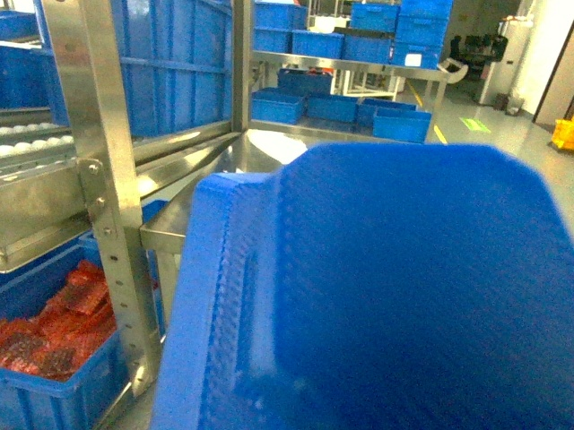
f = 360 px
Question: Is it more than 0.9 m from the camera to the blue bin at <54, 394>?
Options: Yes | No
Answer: No

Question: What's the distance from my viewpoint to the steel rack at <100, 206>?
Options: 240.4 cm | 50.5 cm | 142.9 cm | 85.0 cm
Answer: 50.5 cm

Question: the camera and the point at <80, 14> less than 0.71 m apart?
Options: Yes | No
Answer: Yes

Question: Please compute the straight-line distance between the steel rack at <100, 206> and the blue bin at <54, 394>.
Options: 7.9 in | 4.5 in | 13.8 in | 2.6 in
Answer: 13.8 in

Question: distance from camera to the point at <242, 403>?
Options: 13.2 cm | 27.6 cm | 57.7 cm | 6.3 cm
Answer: 6.3 cm

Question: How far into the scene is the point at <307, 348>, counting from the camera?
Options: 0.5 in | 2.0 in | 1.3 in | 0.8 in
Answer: 2.0 in

